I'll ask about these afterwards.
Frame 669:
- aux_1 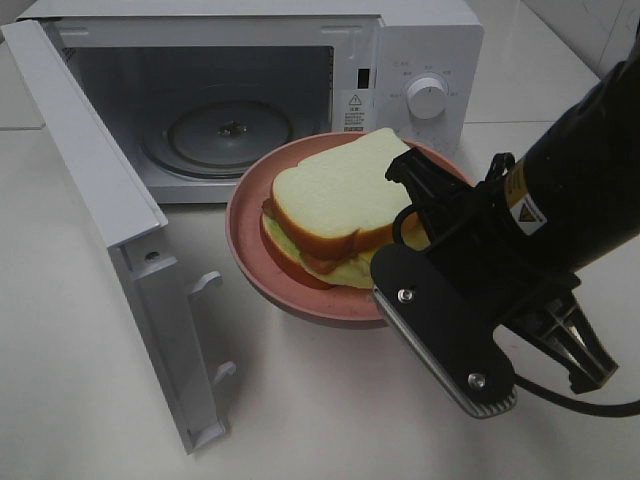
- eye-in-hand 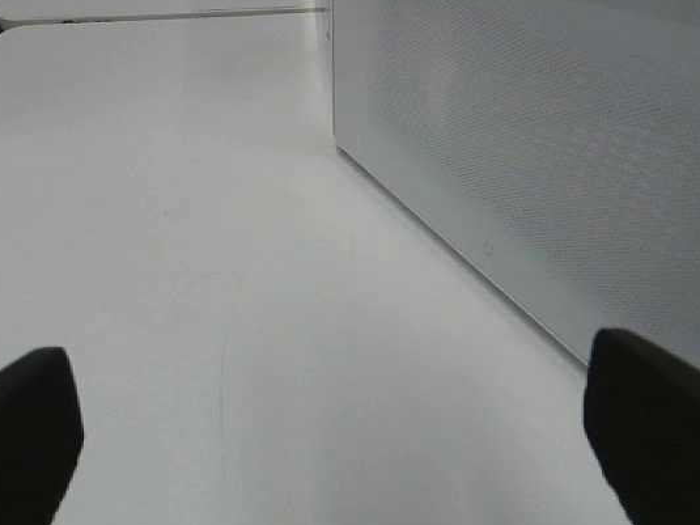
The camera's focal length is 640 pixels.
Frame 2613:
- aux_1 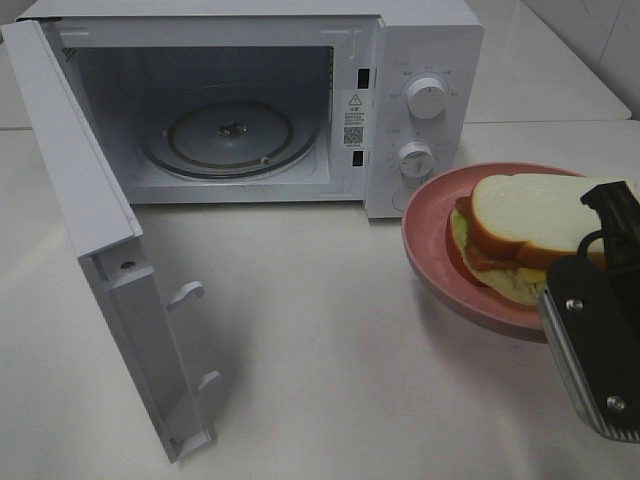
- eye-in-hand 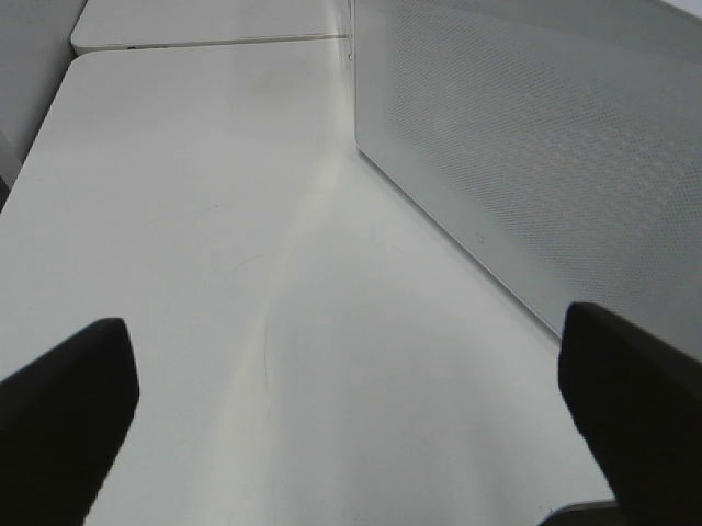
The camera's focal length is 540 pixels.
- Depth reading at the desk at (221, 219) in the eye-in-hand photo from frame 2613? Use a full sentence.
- Measured from the camera, the desk at (221, 219) in the eye-in-hand photo from frame 2613 is 49.4 cm away.
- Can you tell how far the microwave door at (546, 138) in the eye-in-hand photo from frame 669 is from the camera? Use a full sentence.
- The camera's distance to the microwave door at (546, 138) in the eye-in-hand photo from frame 669 comes out to 34.6 cm.
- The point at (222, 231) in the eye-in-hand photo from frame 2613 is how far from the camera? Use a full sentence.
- From the lens, the point at (222, 231) in the eye-in-hand photo from frame 2613 is about 48.4 cm away.
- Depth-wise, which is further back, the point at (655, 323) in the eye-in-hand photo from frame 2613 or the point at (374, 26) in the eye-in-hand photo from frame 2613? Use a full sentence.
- Measured from the camera, the farther of the point at (655, 323) in the eye-in-hand photo from frame 2613 and the point at (374, 26) in the eye-in-hand photo from frame 2613 is the point at (374, 26) in the eye-in-hand photo from frame 2613.
